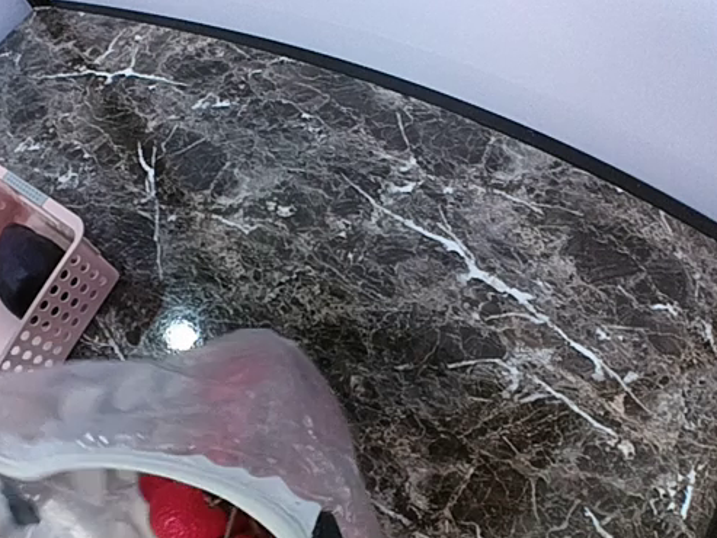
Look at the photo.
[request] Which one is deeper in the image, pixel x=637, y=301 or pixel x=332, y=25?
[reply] pixel x=332, y=25
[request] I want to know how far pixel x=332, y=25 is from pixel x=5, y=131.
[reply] 17.6 inches
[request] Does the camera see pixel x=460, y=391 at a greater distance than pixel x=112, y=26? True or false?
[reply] false
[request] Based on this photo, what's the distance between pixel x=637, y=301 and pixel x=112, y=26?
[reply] 28.1 inches
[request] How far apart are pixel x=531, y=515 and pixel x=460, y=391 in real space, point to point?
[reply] 4.3 inches
